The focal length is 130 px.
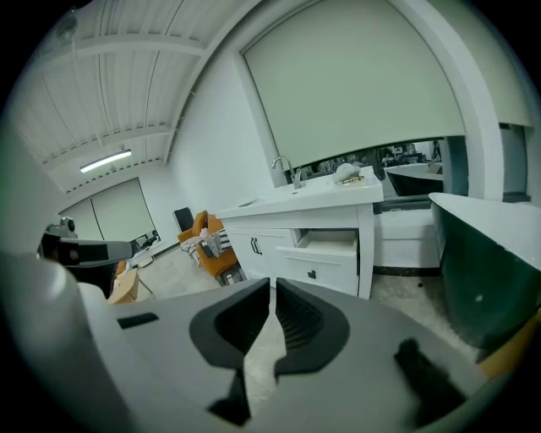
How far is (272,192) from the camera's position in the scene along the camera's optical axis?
1128 millimetres

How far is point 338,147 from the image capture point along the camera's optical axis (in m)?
0.85

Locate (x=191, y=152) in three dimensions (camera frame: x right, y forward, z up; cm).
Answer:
(-151.4, 200.2, 118.5)

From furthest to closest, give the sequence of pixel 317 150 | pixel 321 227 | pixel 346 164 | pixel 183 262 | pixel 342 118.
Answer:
pixel 183 262, pixel 317 150, pixel 342 118, pixel 346 164, pixel 321 227

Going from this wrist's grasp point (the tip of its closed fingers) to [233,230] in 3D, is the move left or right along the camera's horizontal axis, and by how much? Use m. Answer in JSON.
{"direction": "left", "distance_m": 0.285}

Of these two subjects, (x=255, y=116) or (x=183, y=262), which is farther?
(x=183, y=262)

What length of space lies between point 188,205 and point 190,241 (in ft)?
5.17

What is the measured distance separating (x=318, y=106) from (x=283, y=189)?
746 millimetres

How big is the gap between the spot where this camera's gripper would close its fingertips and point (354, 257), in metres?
0.32

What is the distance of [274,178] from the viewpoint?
3.798ft

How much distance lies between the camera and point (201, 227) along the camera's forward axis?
233.3 centimetres

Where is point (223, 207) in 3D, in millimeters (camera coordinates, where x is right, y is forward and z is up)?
(-753, 1881, 132)

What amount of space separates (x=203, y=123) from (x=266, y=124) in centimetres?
110.6

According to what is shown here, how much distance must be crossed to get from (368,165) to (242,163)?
118.3cm

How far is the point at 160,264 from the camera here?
250.1 centimetres

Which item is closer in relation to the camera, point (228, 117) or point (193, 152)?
point (228, 117)

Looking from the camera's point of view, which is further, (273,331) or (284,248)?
(273,331)

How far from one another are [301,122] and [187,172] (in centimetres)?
263.4

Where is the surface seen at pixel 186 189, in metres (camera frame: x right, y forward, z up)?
(-2.195, 2.855, 0.671)

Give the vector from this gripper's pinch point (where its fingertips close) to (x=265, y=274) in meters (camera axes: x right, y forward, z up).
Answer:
(-0.051, 0.801, -0.384)

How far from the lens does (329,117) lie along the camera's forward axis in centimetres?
79.0

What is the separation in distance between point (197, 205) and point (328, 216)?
2.93 metres

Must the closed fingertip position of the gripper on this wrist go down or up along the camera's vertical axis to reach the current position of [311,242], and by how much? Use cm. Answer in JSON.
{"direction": "down", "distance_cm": 8.2}

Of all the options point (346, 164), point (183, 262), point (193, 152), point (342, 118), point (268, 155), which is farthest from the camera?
point (183, 262)

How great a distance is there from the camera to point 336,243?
0.56 meters

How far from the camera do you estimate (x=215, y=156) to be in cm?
155.6

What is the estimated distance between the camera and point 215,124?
1326mm
